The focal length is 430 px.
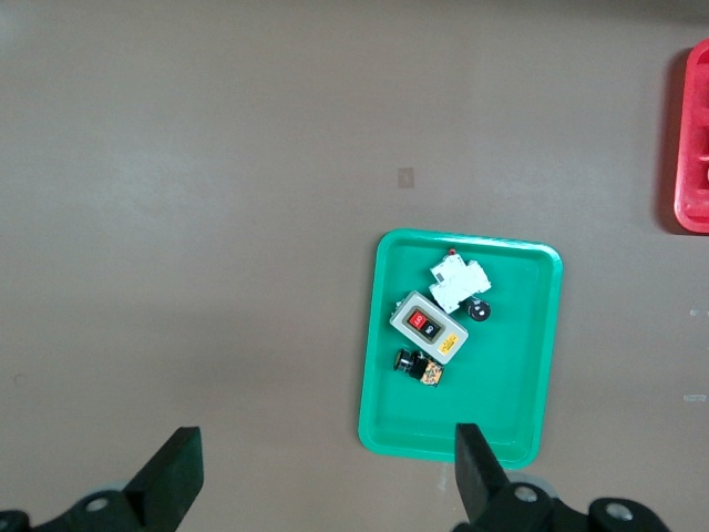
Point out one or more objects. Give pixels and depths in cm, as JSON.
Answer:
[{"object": "green tray", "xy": [516, 333], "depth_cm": 63.4}]

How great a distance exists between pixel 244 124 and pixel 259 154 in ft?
0.163

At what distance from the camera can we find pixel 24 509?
0.686 m

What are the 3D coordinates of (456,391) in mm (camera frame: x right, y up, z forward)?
(148, -181, 643)

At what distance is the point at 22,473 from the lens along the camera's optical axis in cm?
68.3

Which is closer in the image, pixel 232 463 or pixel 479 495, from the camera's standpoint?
pixel 479 495

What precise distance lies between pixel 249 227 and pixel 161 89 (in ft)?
0.802

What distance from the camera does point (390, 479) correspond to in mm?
658

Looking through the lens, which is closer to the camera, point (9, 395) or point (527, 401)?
point (527, 401)

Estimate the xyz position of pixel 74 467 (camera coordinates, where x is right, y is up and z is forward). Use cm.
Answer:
(-45.2, -31.3, 67.8)

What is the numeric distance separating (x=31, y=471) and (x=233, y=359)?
0.380 meters

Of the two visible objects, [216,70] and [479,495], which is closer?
[479,495]

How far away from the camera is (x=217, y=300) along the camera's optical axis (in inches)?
25.65

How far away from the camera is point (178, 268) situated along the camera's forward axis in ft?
2.135

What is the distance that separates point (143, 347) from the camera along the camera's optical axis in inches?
26.03

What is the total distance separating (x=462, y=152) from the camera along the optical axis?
62.3 centimetres

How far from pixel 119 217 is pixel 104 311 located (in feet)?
0.484

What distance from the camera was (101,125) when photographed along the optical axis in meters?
0.642
